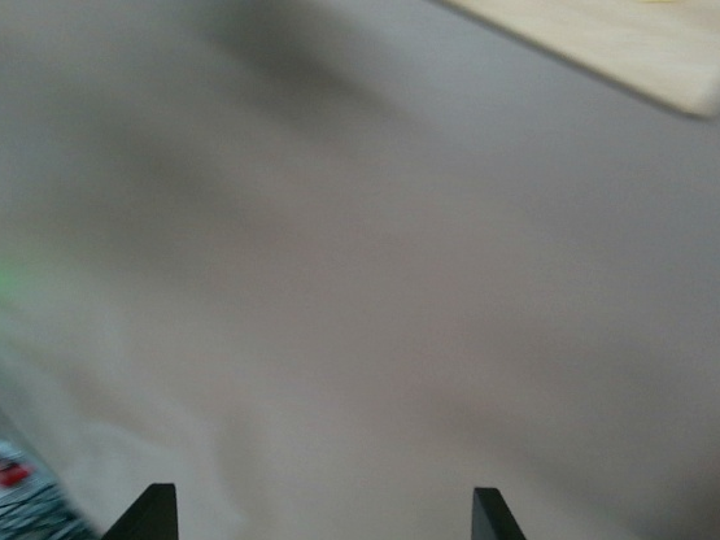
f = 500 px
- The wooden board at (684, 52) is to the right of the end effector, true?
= Yes
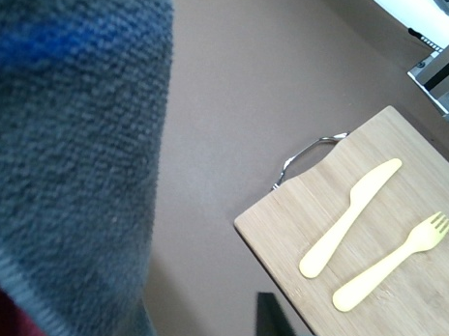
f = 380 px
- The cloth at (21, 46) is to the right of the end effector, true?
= No
